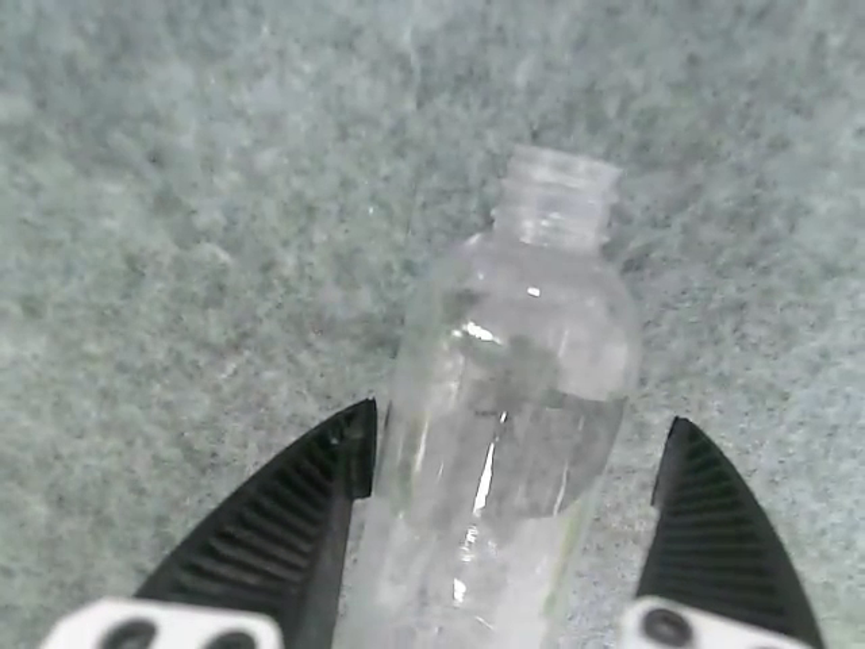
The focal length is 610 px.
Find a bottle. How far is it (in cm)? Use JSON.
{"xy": [518, 361], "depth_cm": 12.3}
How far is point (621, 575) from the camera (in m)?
0.156
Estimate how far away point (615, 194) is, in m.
0.126
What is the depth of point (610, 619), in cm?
16.1
